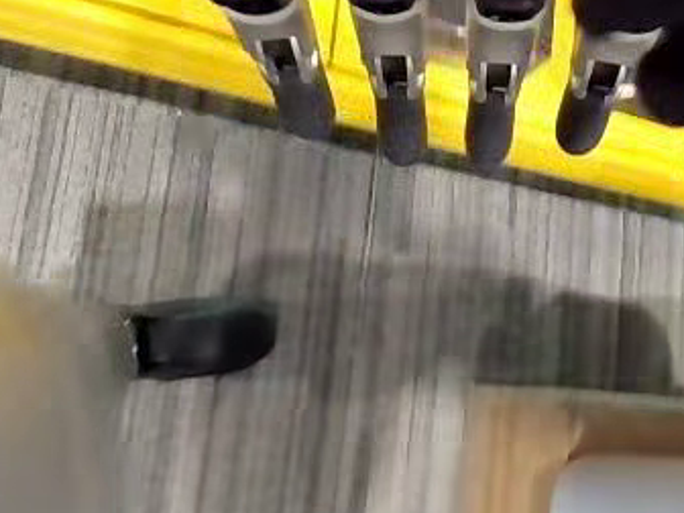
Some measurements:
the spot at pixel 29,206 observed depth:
23.6 inches
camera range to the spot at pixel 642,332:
26.7 inches
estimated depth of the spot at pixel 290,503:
23.6 inches
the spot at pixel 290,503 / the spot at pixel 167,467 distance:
4.4 inches
